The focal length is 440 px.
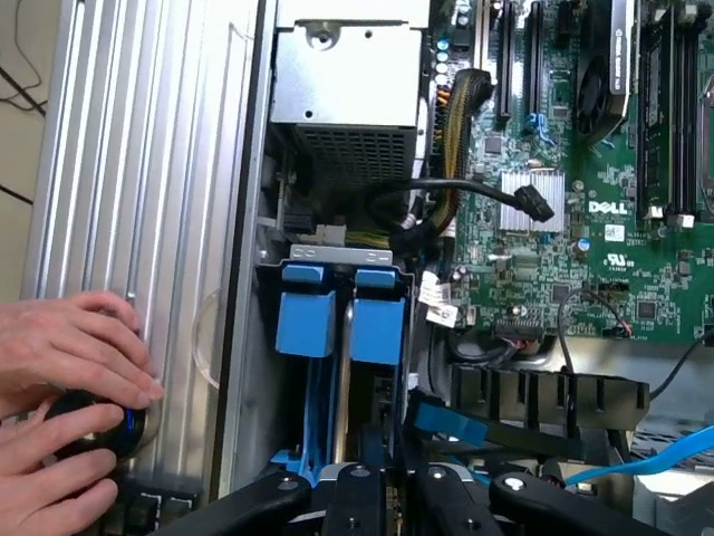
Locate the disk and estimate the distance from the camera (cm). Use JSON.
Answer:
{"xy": [378, 328], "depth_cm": 18.8}

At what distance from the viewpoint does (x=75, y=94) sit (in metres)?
0.397

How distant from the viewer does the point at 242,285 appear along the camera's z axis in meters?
0.181

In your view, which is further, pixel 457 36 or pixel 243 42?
pixel 243 42

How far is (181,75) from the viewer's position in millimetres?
390

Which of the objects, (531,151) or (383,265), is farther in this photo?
(531,151)

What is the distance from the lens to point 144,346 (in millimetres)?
351

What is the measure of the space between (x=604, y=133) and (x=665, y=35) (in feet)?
0.330

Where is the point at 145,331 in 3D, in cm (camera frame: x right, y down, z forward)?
(-17.8, 4.9, 37.0)

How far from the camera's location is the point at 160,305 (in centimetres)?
37.1

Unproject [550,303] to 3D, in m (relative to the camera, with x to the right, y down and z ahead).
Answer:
(0.141, 0.022, 0.316)

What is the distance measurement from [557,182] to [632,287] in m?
0.092

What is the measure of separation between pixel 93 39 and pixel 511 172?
392mm

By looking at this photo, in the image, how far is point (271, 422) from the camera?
0.233m

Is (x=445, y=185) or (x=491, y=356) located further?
(x=491, y=356)

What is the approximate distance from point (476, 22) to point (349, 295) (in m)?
0.253

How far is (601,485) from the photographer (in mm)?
225

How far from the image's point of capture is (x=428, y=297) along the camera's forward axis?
26.5cm
